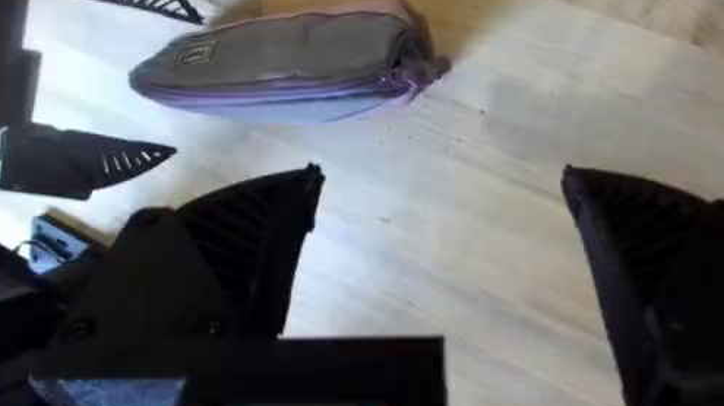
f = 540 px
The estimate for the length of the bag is 21.6cm.
